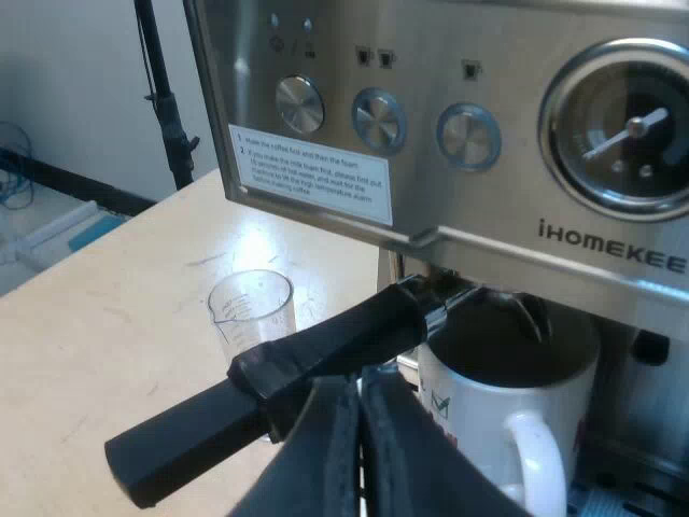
the holder @ (323, 346) distance from viewpoint ... 9 inches
the mug @ (506, 415) distance from viewpoint ... 11 inches
the point at (500, 110) distance from viewpoint ... 7 inches
the point at (112, 240) distance from viewpoint ... 27 inches
